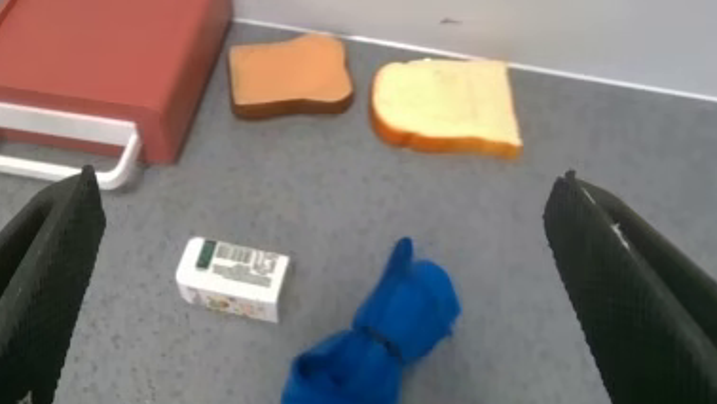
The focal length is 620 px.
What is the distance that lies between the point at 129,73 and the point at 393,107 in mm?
237

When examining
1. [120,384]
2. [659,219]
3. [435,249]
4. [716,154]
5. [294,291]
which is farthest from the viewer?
[716,154]

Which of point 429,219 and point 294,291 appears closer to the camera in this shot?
point 294,291

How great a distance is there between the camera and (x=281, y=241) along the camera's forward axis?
0.510 metres

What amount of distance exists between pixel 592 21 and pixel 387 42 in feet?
0.627

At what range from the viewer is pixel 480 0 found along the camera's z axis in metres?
0.602

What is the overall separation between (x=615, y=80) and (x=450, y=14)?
0.582 feet

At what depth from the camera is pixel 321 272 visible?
49.8cm

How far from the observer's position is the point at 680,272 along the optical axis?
0.099 meters

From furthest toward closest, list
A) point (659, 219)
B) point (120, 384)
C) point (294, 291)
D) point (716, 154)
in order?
point (716, 154) > point (659, 219) > point (294, 291) > point (120, 384)

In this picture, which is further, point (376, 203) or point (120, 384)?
point (376, 203)

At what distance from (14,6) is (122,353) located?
0.346 metres

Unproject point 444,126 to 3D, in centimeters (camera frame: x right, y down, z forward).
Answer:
(7.5, -6.8, 57.0)

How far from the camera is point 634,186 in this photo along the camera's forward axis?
0.574 m

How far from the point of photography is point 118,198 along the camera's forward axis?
52.0 cm

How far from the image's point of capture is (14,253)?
91mm

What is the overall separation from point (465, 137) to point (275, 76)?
18.3cm

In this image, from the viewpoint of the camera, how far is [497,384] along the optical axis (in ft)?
1.507

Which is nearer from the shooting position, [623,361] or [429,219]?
[623,361]

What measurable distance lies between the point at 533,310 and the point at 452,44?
0.942 ft

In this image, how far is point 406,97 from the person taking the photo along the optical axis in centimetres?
58.7

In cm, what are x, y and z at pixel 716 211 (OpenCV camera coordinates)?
(30.1, 0.9, 56.7)

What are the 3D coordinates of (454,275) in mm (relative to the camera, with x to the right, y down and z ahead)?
(75, 60, 508)
